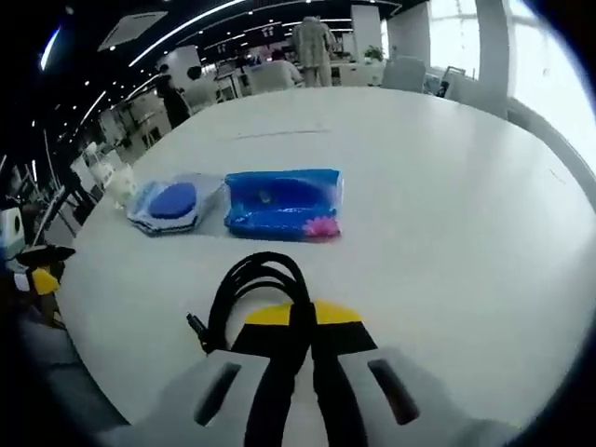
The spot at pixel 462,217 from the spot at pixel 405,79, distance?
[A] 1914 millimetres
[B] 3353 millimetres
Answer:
[A]
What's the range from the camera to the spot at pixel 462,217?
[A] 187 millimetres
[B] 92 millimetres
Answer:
[A]
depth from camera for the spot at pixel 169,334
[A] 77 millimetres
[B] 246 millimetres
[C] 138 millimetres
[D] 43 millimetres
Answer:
[C]
